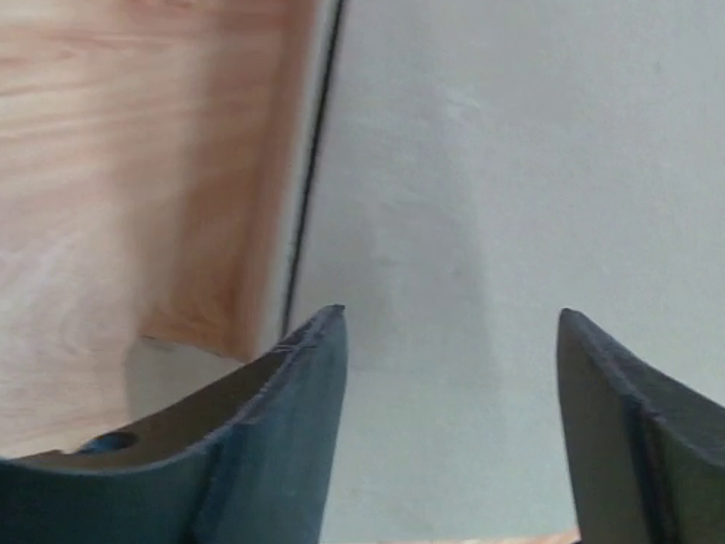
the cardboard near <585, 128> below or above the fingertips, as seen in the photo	above
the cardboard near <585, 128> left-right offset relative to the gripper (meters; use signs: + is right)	0.05
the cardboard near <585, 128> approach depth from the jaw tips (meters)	0.10
